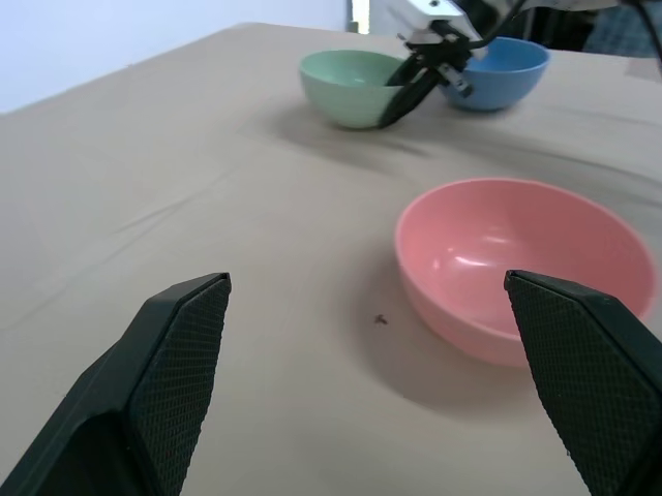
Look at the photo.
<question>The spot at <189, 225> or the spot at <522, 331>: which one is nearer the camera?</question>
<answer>the spot at <522, 331></answer>
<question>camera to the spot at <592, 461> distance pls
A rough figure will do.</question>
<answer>3 inches</answer>
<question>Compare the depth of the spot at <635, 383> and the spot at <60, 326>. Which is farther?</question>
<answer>the spot at <60, 326></answer>
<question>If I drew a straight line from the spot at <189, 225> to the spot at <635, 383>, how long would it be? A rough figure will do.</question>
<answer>13 inches</answer>
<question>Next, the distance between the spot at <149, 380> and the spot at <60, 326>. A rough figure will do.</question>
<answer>11 inches</answer>
